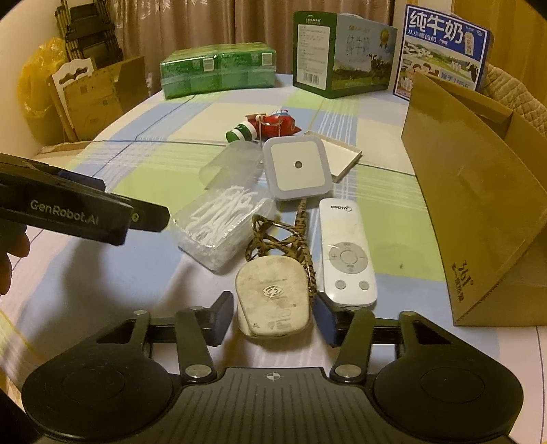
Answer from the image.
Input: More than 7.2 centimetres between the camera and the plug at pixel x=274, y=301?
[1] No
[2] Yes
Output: 2
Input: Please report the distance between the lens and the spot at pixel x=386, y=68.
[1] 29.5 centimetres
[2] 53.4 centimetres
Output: 2
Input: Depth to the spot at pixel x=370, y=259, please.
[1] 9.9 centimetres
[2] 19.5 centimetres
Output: 2
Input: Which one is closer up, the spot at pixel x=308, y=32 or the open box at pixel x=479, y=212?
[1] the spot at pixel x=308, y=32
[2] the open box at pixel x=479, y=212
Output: 2
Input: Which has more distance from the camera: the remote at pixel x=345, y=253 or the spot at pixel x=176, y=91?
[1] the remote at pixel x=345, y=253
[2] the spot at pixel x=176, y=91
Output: 2
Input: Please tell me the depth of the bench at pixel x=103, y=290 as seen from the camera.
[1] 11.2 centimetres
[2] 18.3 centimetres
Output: 2
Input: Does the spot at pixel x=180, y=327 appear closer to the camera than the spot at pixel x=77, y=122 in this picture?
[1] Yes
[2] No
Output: 1
